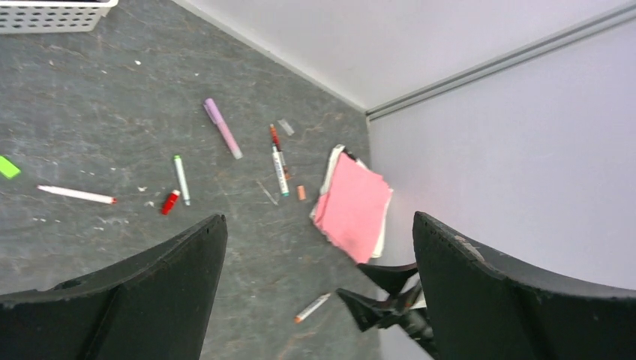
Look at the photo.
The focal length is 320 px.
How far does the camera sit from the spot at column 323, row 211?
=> ~71.9 centimetres
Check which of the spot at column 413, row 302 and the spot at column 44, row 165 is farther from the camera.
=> The spot at column 413, row 302
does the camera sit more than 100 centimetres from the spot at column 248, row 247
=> Nope
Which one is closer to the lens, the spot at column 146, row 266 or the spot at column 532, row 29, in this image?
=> The spot at column 146, row 266
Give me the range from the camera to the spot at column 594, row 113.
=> ~64.8 centimetres
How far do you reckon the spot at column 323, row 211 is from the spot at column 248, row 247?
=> ~19.7 centimetres
